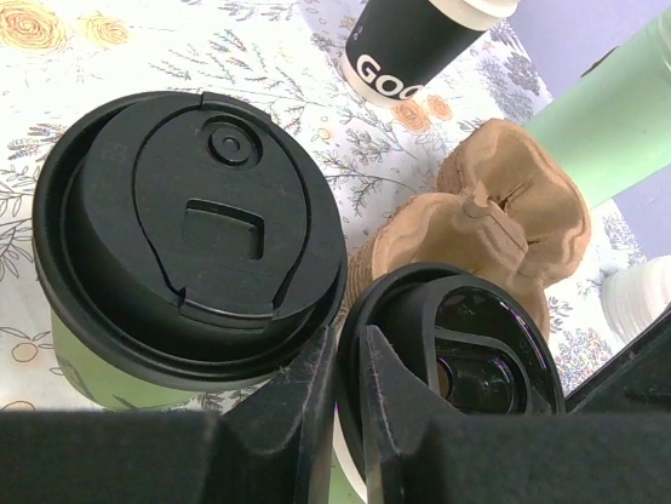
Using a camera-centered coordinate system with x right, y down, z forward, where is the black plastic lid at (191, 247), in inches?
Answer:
(-1.6, -0.2, 5.0)
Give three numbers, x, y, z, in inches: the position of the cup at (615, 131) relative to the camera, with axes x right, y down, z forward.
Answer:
(8.2, -4.2, 16.4)
